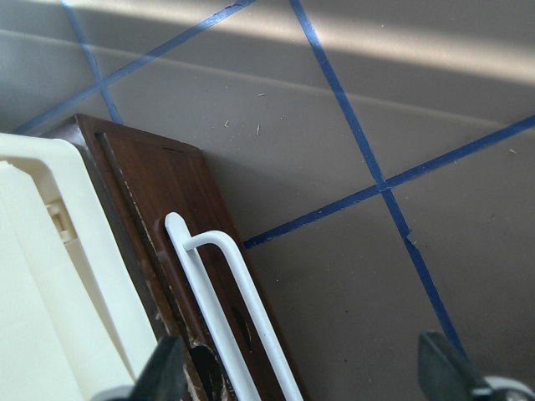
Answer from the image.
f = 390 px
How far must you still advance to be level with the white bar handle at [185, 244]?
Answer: Approx. 9.5cm
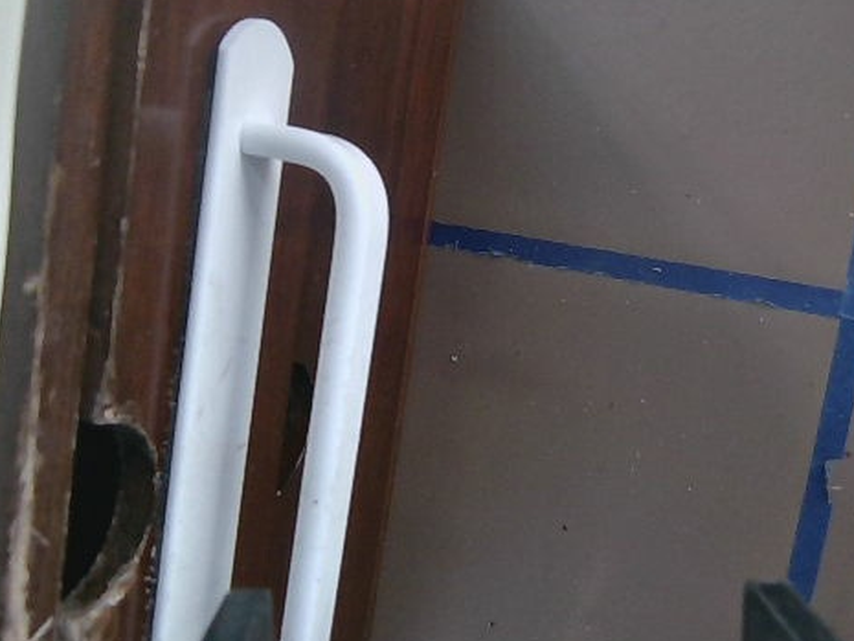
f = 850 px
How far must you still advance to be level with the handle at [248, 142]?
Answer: Approx. 3.6cm
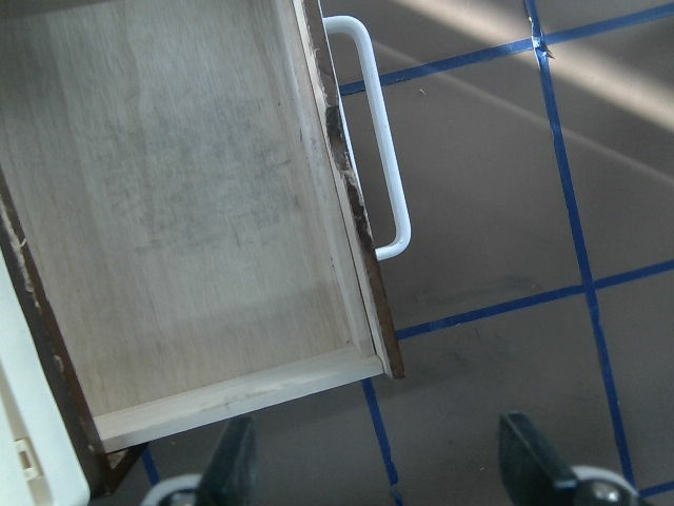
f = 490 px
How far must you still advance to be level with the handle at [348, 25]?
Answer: Approx. 17.4cm
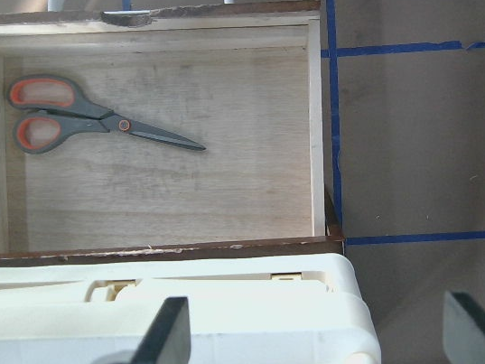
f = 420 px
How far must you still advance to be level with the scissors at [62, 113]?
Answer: Approx. 24.3cm
